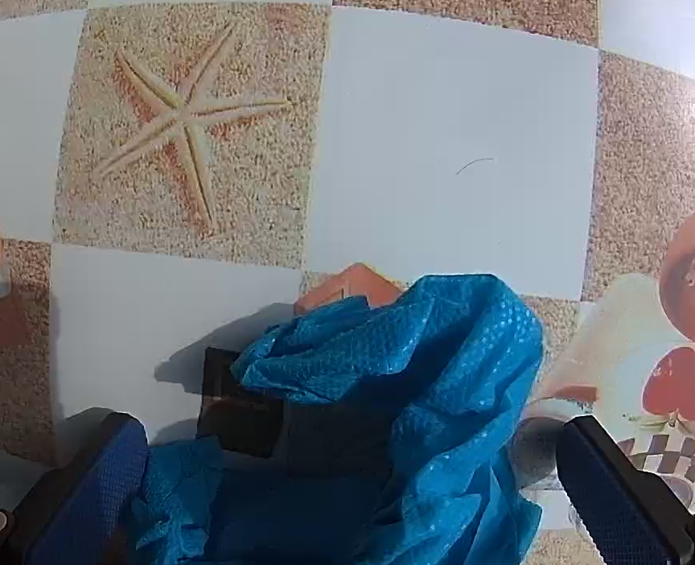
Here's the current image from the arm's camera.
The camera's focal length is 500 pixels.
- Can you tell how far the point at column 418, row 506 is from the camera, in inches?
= 3.3
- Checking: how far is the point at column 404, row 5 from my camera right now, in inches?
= 4.0
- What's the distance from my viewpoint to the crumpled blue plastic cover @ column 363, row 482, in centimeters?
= 10.4
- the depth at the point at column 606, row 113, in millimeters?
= 100
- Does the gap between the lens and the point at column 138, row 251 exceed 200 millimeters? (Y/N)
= N.
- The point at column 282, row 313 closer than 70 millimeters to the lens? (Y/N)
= N.
